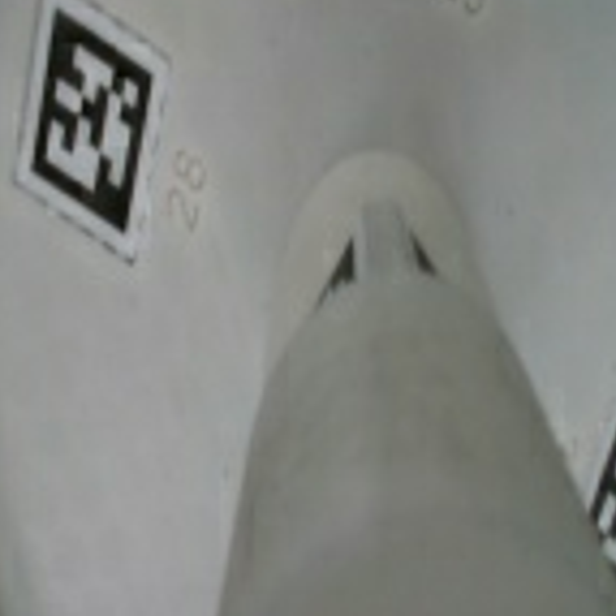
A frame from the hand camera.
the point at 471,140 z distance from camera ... 13.6 centimetres
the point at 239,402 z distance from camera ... 14.8 centimetres
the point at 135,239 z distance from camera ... 14.3 centimetres
